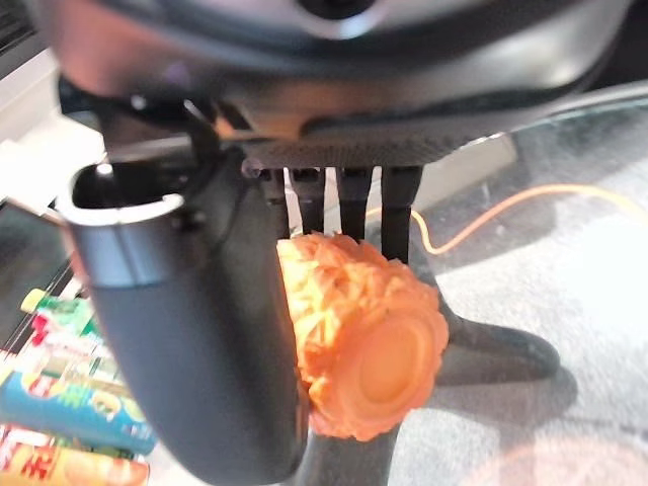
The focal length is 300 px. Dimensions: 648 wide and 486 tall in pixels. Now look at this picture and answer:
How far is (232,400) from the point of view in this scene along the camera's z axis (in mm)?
66

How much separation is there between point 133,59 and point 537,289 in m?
0.19

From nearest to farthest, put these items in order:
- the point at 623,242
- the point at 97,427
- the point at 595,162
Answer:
1. the point at 623,242
2. the point at 595,162
3. the point at 97,427

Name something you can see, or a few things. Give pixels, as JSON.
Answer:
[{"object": "fruit", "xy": [390, 366]}]

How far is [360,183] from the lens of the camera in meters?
0.12

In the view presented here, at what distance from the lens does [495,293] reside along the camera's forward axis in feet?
0.59

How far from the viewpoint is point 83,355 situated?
433mm

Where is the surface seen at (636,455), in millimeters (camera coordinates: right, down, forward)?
(113, 73, 106)

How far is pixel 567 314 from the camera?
14.6 centimetres

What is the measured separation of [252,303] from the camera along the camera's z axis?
0.06 m

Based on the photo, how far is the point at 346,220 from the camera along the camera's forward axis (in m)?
0.14

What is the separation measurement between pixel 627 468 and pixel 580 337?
51 millimetres

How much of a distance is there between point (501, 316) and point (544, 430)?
0.06m

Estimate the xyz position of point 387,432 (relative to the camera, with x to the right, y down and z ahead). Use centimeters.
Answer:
(4.2, 11.6, 19.6)

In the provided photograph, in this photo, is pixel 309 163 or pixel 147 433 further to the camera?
pixel 147 433

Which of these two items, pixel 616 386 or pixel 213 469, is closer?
pixel 213 469

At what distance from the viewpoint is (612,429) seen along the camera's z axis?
0.12 m

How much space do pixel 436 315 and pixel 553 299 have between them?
0.258ft
